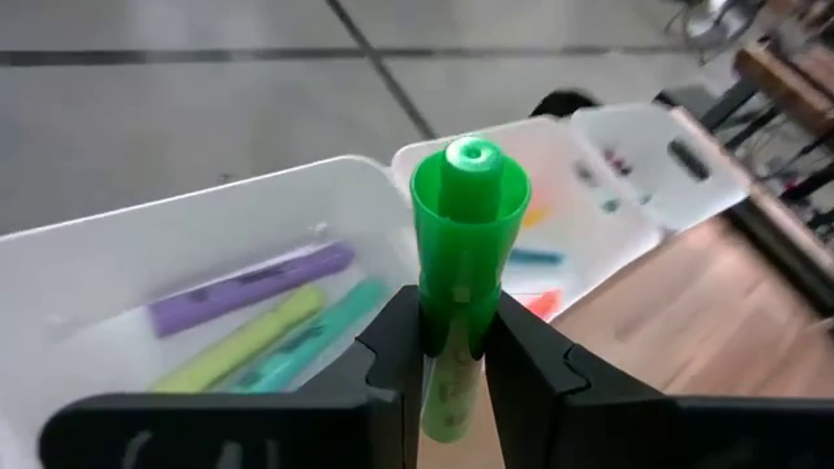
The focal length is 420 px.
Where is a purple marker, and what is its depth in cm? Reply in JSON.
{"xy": [189, 308], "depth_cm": 22.0}
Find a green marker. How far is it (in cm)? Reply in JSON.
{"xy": [471, 183], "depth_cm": 6.4}
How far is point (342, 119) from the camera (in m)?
1.643
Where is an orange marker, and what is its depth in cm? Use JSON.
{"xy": [545, 304], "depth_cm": 32.3}
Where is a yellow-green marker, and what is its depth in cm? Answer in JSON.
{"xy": [203, 370], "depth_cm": 21.0}
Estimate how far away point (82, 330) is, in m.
0.201
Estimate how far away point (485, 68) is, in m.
2.298
